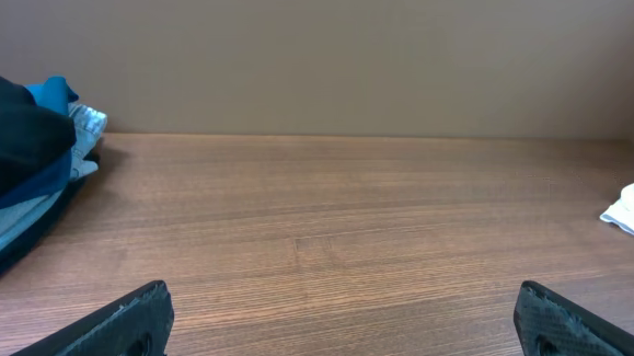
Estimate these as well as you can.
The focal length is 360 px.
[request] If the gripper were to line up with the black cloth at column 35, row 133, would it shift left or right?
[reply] To bring the tool in line with the black cloth at column 35, row 133, nudge it left.
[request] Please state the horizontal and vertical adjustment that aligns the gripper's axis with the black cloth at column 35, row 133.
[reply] To center the black cloth at column 35, row 133 on the tool axis, the gripper moves 11.3 in to the left and 1.5 in down.
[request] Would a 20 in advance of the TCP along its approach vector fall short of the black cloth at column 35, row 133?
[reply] no
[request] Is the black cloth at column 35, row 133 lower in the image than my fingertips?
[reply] No.
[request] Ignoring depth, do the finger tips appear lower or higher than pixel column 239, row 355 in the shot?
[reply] In the shot, the finger tips appear higher than pixel column 239, row 355.
